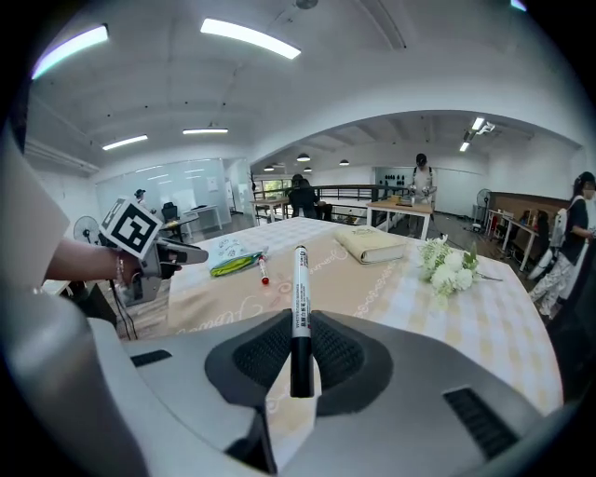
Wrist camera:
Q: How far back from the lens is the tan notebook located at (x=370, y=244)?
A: about 38.8 centimeters
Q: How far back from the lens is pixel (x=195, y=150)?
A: about 329.8 centimeters
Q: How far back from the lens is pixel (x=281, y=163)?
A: about 523.4 centimeters
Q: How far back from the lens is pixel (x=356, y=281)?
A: about 30.6 centimeters
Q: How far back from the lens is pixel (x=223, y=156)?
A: about 396.5 centimeters
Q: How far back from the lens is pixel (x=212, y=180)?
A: about 408.4 centimeters
